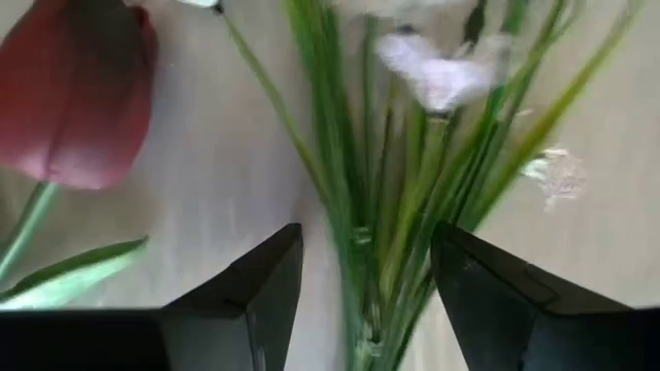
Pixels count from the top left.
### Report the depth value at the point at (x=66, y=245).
About 11.0 centimetres

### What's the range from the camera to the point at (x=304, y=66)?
About 10.2 centimetres

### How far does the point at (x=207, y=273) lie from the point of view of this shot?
About 11.6 centimetres

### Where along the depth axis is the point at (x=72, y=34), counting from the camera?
About 7.6 centimetres

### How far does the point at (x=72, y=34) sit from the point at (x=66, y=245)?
About 7.1 centimetres

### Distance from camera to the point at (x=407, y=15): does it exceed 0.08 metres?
Yes

